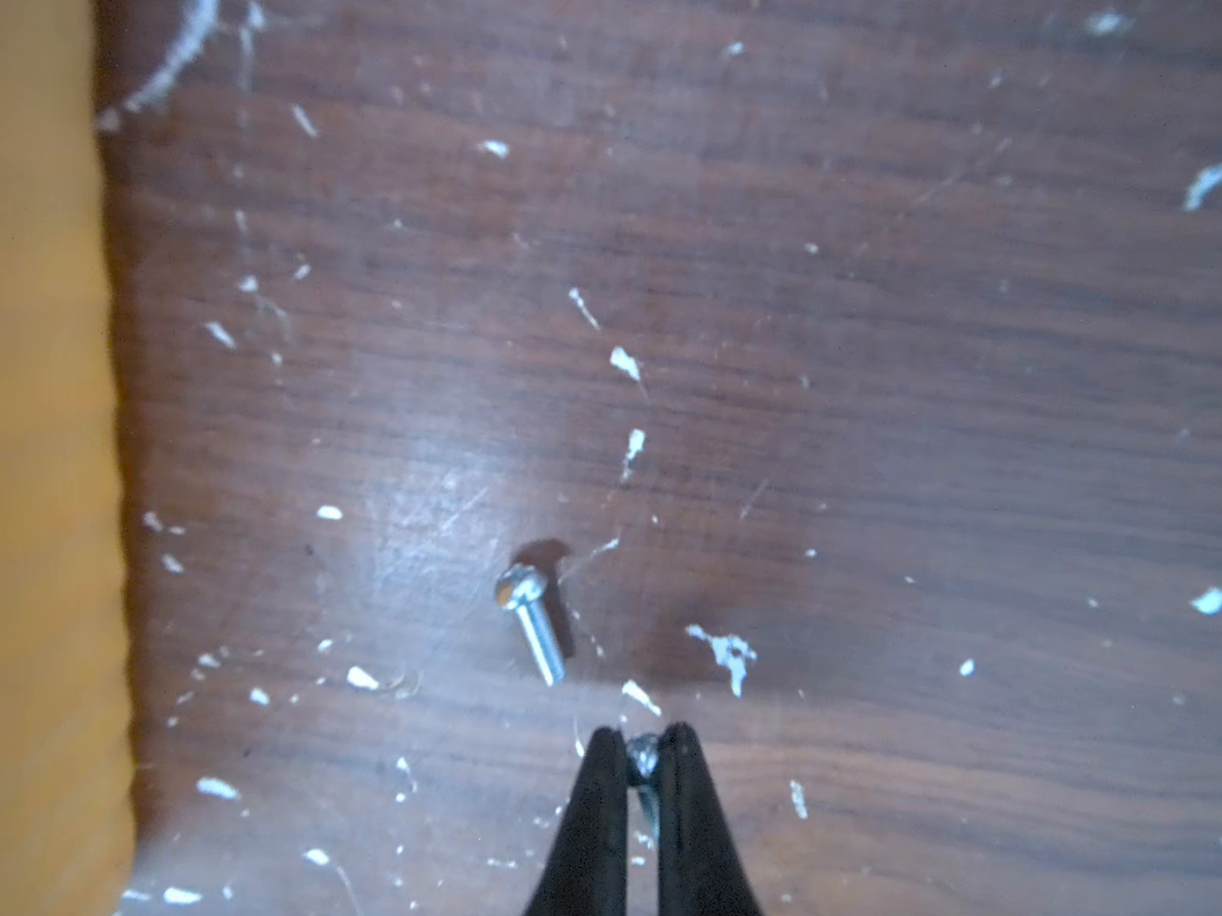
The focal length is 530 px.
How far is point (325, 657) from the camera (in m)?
0.107
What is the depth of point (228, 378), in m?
0.089
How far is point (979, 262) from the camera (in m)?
0.084
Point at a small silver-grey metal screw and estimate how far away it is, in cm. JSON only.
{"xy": [523, 584], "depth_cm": 9.9}
